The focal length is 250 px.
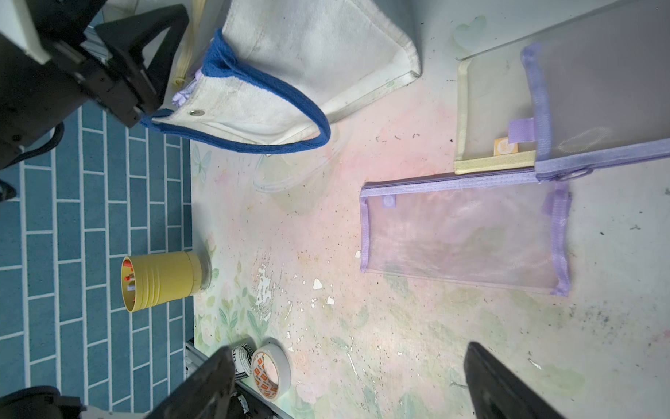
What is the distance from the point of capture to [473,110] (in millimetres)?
275

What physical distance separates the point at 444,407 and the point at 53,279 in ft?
2.582

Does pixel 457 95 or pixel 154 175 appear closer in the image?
pixel 457 95

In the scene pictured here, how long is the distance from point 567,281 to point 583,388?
0.092 metres

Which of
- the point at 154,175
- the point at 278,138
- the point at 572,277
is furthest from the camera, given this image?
the point at 154,175

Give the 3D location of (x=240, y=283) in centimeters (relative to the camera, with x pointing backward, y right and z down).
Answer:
(-56.3, -21.2, 15.7)

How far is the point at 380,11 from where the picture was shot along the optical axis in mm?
226

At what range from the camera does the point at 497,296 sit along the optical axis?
261 mm

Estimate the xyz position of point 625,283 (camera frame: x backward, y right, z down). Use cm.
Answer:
(-20.3, 25.2, 5.9)

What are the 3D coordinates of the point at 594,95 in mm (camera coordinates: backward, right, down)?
(-216, 233, -96)

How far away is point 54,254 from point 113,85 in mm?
575

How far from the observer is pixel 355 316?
14.71 inches

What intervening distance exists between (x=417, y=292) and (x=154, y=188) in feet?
2.376

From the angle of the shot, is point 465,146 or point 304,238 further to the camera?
point 304,238

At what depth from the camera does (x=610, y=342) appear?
0.684 feet

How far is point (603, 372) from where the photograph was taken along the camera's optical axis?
21.1 cm

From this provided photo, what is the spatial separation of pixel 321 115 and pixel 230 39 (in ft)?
0.359

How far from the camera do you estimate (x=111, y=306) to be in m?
0.618

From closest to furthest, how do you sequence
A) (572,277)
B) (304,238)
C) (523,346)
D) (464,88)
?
(572,277), (523,346), (464,88), (304,238)

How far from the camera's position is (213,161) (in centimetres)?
63.9

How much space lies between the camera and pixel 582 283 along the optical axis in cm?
22.0

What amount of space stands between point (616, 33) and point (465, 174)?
158mm
